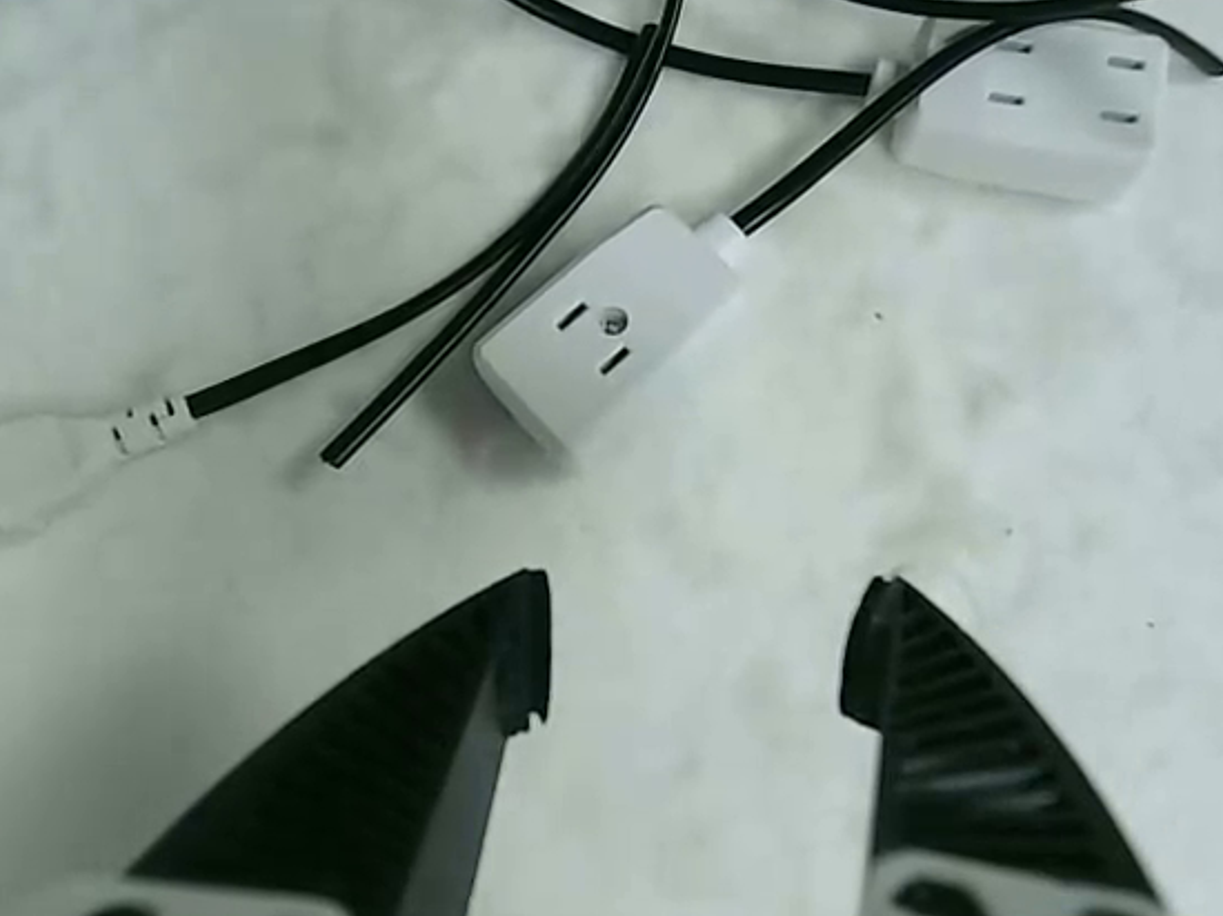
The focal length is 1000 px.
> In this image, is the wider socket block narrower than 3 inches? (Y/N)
Y
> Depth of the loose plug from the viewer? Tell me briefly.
Maybe 7.6 inches.
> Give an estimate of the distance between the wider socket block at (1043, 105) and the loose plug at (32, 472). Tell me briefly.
Roughly 8.2 inches.
